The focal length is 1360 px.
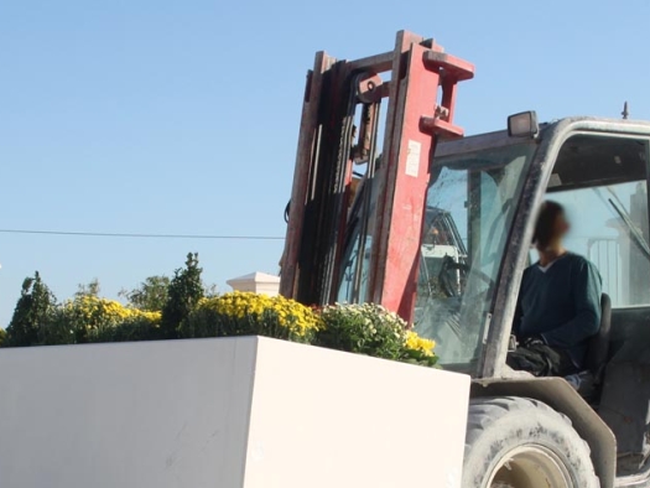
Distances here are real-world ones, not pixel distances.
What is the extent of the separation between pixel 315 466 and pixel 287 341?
518 mm

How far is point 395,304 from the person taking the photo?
22.2 feet

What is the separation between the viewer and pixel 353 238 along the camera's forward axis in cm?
769

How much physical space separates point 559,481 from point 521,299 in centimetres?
161

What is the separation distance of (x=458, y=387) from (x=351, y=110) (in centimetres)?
223

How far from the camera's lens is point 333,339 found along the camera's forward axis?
19.0 feet

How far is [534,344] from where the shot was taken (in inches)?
306

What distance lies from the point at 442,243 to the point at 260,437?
2.52m

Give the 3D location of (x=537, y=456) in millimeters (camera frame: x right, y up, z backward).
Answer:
(1046, -1042, -6611)

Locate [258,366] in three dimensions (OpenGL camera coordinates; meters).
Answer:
(-0.25, -0.46, -5.12)

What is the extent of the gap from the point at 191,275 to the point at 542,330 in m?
2.64

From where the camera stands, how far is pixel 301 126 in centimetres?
772

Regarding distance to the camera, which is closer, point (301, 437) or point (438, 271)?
point (301, 437)

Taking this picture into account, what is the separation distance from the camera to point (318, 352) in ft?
17.6

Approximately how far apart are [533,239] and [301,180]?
1344 millimetres

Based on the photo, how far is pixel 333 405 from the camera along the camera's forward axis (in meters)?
5.41

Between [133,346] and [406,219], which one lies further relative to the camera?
[406,219]

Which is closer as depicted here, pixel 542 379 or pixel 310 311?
pixel 310 311

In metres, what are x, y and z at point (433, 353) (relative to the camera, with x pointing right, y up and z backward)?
(0.52, -0.52, -6.48)

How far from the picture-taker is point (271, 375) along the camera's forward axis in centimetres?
518

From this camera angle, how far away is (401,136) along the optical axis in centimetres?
683
